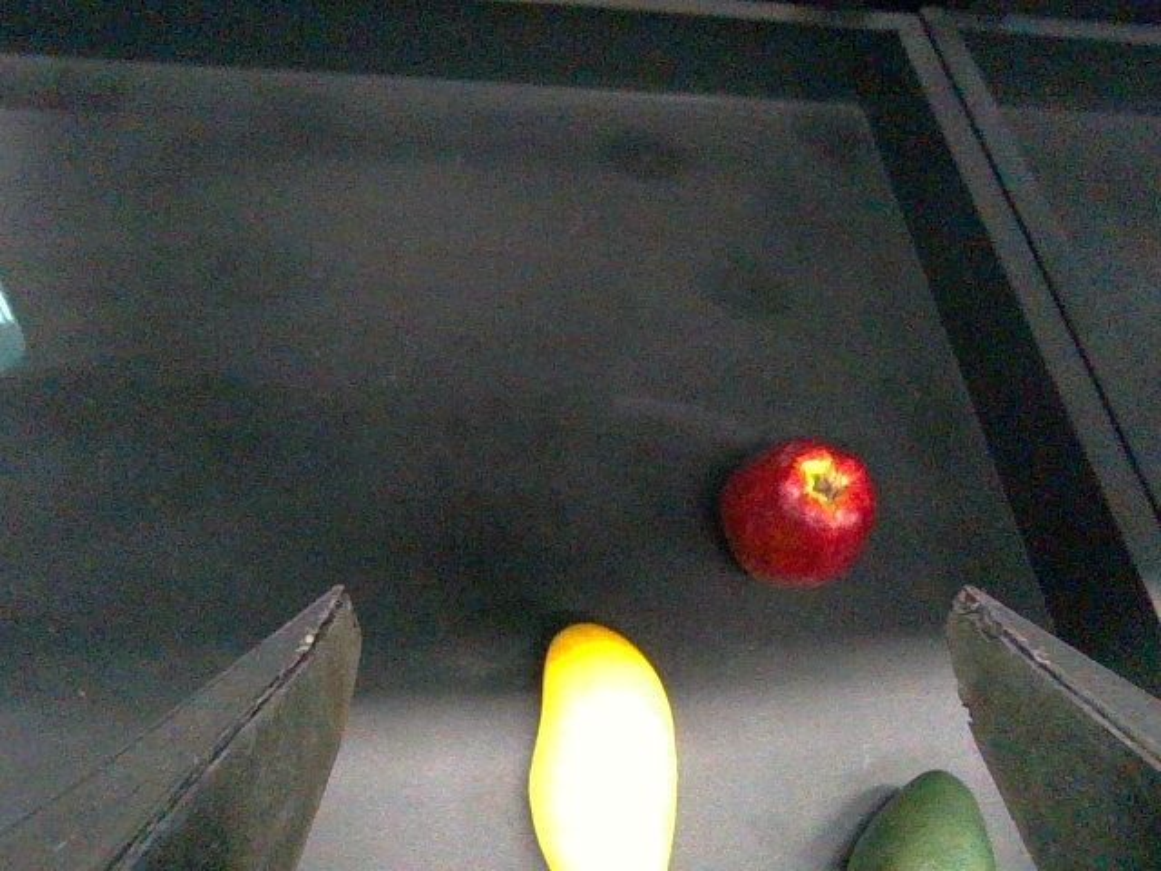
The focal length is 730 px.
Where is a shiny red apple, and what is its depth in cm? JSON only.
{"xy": [799, 514], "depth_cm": 33.2}
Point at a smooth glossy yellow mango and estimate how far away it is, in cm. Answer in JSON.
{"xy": [603, 752], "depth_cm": 29.5}
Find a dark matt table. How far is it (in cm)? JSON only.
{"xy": [456, 363], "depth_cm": 43.5}
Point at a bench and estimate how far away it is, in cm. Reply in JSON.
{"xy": [456, 273], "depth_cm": 47.0}
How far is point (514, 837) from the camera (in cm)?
30.8
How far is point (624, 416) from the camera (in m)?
0.427
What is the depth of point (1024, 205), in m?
0.480
